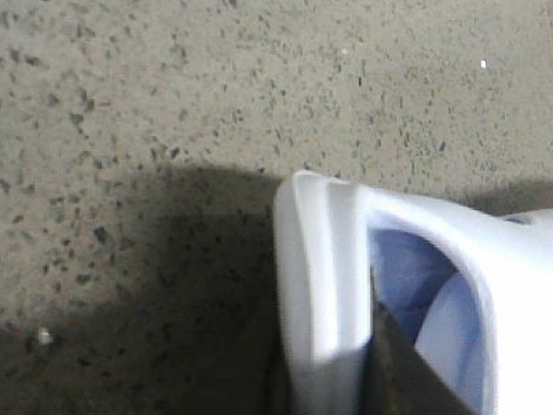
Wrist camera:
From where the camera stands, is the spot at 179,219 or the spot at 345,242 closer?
spot at 345,242
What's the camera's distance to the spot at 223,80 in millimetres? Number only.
162
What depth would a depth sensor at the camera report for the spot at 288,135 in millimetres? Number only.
176
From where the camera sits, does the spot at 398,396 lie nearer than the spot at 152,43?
Yes
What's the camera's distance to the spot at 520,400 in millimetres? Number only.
150
